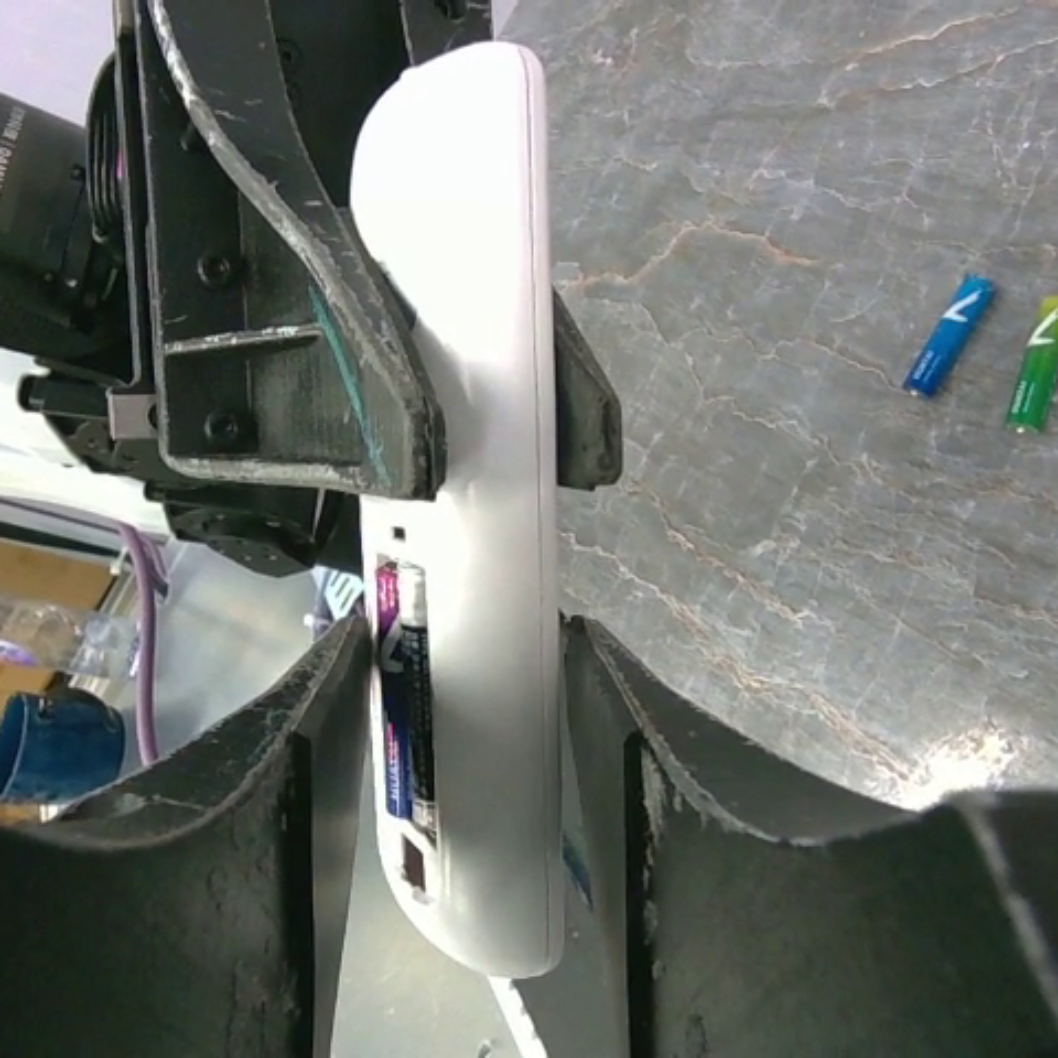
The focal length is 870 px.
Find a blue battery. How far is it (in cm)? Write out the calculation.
Pixel: (948, 333)
Edges: (915, 394), (985, 279)
Apparent span = sqrt((985 - 915)^2 + (394 - 279)^2) = 135 px
True span ≈ 4.3 cm
Depth = focal length * true span / apparent span = 870 * 4.3 / 135 = 27.7 cm
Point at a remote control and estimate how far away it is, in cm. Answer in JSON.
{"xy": [483, 441], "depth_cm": 12.0}
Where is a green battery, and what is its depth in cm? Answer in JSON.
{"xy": [1043, 362], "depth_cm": 26.3}
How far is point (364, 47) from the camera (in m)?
0.174
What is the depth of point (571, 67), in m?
0.511
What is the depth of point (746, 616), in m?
0.328
